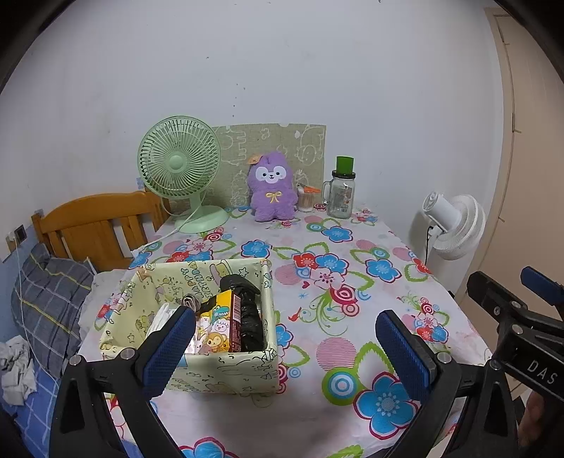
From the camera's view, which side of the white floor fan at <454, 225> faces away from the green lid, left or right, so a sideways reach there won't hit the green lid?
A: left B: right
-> B
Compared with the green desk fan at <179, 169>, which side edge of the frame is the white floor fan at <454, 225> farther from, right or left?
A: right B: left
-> B
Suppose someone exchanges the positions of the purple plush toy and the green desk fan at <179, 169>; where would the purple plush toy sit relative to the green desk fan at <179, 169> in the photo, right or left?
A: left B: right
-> A
